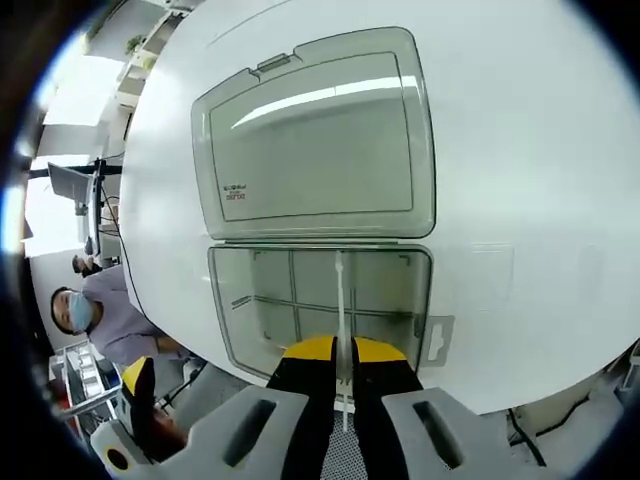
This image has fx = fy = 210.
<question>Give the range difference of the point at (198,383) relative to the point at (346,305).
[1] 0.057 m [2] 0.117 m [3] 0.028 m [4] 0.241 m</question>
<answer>[1] 0.057 m</answer>
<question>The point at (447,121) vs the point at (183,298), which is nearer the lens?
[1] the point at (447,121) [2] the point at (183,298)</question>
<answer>[1] the point at (447,121)</answer>
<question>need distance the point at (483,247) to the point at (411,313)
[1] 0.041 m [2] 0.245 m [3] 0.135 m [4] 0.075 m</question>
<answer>[4] 0.075 m</answer>
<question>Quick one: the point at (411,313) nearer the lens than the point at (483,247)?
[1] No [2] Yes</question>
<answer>[1] No</answer>
